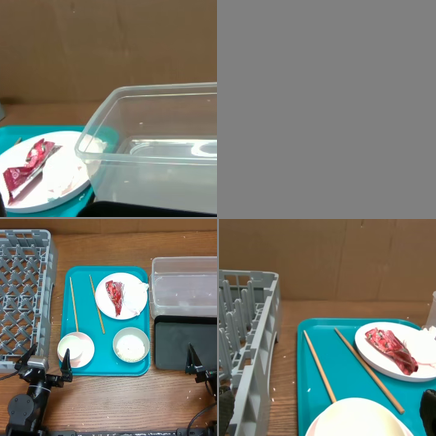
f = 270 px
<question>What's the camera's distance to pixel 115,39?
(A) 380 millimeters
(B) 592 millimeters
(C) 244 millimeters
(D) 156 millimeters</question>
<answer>(B) 592 millimeters</answer>
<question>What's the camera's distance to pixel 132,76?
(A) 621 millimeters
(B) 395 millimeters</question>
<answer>(A) 621 millimeters</answer>
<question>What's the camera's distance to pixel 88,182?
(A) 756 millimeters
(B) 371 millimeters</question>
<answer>(B) 371 millimeters</answer>
